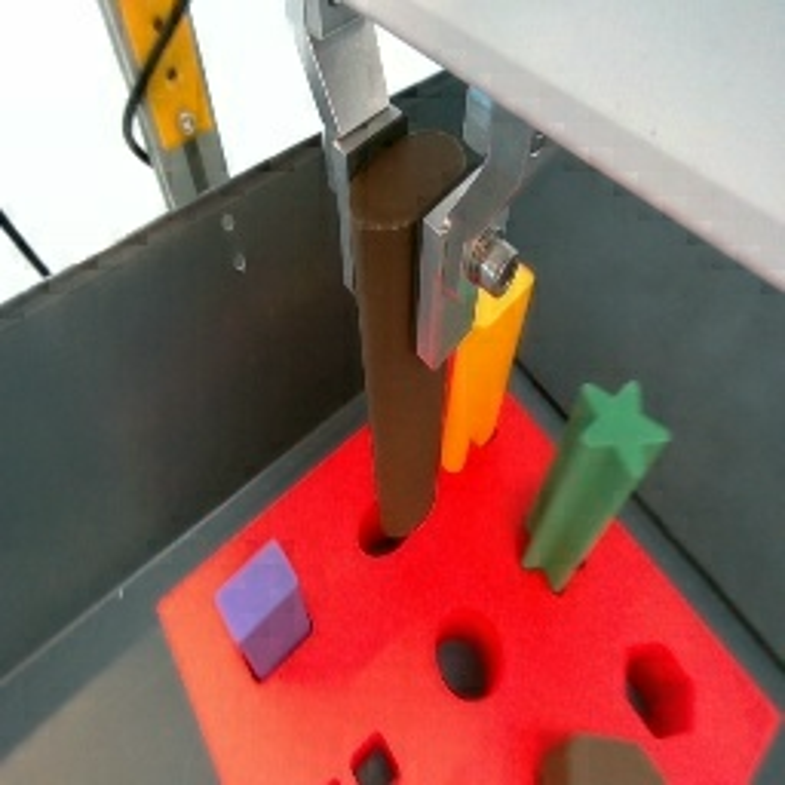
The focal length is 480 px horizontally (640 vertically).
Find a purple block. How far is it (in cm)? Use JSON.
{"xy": [262, 608], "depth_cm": 20.7}
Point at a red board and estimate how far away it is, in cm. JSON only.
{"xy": [562, 666], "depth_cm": 24.4}
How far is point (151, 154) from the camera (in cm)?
30.5
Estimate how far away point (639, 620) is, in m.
0.255
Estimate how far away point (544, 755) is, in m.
0.219
